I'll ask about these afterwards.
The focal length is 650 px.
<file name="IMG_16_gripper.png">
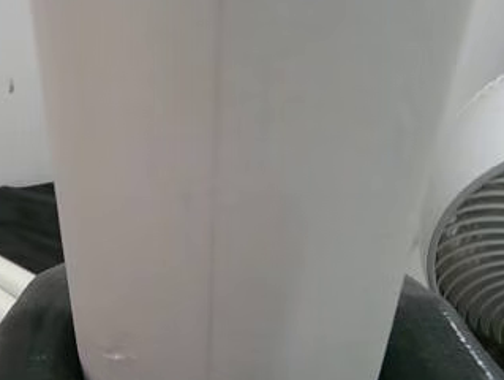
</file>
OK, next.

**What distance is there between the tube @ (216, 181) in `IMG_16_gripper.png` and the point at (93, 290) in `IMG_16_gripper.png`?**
1.7 cm

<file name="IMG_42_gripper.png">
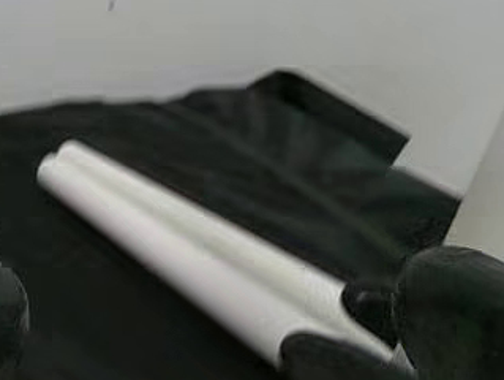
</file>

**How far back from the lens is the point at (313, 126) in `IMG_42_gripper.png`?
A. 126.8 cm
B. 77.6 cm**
B

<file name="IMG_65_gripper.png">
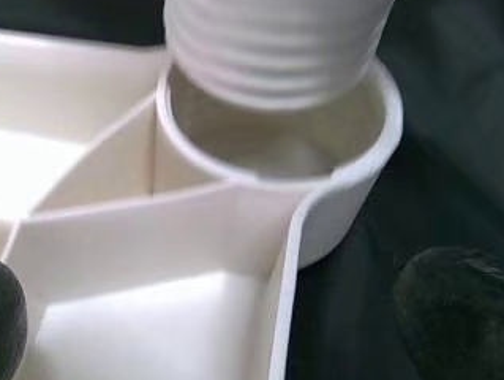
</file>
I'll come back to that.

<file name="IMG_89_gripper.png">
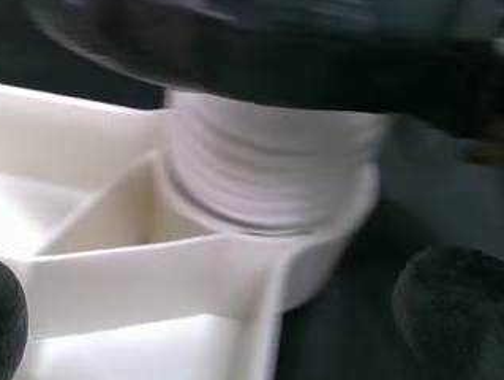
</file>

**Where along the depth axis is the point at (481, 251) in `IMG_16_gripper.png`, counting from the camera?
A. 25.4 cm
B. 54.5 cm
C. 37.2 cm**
B

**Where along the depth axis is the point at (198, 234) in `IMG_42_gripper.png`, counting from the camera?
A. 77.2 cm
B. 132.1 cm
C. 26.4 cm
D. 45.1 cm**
D

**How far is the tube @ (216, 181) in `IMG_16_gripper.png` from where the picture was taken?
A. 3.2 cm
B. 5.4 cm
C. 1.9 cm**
B

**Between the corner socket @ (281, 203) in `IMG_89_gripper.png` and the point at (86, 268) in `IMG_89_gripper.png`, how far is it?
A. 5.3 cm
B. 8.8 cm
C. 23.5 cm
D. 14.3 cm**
A

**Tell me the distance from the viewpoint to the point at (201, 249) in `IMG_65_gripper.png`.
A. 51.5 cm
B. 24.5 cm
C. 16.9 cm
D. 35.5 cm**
C

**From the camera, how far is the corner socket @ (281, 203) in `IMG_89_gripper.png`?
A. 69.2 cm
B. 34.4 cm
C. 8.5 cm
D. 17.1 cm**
D

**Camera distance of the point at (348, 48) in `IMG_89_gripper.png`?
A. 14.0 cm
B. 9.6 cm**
B

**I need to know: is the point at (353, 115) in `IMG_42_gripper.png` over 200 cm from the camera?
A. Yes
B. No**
B

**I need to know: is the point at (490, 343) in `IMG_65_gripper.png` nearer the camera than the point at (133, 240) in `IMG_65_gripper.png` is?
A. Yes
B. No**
A

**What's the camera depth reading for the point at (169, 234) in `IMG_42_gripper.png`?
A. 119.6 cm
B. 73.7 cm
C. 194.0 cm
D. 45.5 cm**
D

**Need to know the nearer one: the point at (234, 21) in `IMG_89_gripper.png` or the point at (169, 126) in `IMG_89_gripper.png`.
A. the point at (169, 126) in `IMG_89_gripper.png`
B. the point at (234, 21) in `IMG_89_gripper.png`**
B

